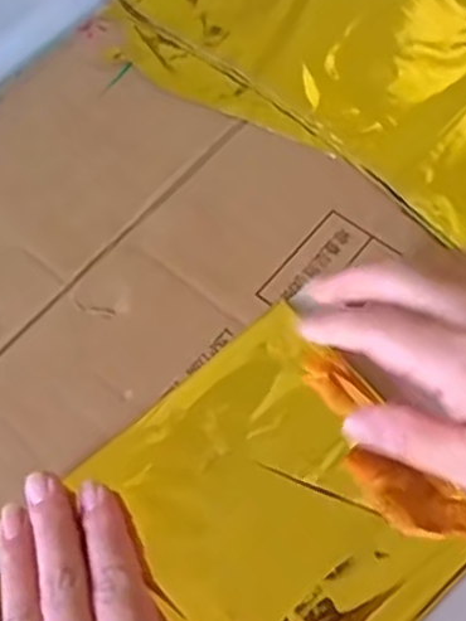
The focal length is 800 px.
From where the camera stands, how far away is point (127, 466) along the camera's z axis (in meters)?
0.35

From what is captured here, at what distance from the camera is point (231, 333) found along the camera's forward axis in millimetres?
391

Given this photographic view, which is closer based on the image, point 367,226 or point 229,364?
point 229,364

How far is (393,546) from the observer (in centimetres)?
34.2

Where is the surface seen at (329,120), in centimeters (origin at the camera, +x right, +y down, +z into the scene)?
(5.4, -10.7, 44.5)

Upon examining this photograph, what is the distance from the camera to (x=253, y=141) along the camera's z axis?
0.44 metres

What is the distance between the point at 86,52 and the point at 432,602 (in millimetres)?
362

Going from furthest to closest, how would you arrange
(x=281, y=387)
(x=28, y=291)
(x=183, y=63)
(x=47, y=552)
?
(x=183, y=63) → (x=28, y=291) → (x=281, y=387) → (x=47, y=552)

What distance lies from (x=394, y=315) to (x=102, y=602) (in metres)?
0.16

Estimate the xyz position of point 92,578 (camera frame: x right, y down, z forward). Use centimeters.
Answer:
(-5.4, 10.4, 31.9)

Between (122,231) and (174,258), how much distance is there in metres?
0.03

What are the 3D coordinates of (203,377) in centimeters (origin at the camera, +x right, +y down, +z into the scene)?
(-1.4, 3.1, 37.6)

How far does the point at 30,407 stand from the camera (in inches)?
14.86

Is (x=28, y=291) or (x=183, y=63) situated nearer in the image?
(x=28, y=291)

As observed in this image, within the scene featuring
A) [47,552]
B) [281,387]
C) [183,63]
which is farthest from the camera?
[183,63]

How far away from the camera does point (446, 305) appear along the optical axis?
1.011ft

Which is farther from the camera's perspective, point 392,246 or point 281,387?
point 392,246

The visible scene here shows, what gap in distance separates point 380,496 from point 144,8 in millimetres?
333

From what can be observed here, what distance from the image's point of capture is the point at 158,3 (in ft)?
1.64

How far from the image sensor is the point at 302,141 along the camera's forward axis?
1.445 feet

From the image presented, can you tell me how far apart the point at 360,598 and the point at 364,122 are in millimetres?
248

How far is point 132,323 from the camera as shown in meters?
0.40

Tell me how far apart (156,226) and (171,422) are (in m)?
0.11
